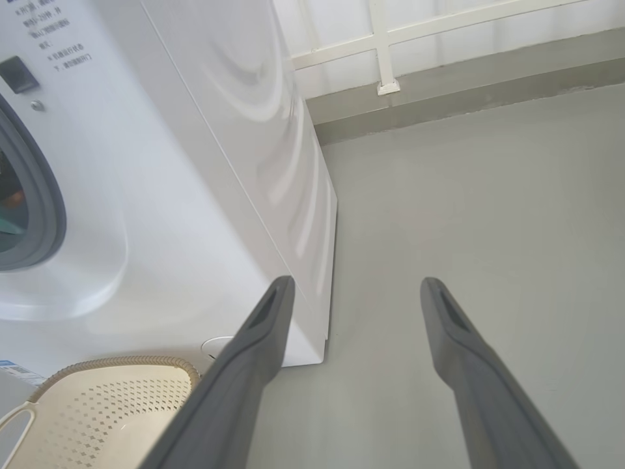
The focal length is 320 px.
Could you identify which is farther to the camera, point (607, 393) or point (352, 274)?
point (352, 274)

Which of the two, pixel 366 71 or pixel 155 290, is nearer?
pixel 155 290

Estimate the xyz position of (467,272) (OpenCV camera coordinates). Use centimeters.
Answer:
(28.1, 6.9, 55.4)

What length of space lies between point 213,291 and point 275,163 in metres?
0.186

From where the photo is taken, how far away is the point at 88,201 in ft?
1.082

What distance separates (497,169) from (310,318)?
602 millimetres

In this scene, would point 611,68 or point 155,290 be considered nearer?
point 155,290

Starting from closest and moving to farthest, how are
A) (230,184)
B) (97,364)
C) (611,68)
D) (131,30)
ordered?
(131,30)
(230,184)
(97,364)
(611,68)

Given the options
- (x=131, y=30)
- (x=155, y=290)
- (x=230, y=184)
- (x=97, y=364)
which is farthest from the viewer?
(x=97, y=364)

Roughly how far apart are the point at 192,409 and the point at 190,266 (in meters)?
0.310

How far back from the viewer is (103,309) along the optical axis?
42.3 cm

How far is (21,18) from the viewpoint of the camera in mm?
212

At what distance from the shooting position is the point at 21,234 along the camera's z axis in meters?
0.420

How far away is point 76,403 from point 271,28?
0.670 meters

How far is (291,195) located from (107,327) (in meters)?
0.313

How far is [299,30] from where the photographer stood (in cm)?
106.5

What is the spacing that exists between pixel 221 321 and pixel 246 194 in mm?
178

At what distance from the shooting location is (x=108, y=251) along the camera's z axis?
0.372 meters

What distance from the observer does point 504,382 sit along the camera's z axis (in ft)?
0.205

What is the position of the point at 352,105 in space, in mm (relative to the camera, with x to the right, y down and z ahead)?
(134, -429, 1096)

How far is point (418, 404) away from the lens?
41.6 centimetres

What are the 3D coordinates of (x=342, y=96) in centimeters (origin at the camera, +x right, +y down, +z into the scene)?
(11.0, -49.7, 119.0)

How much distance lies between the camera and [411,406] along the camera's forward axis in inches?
16.42
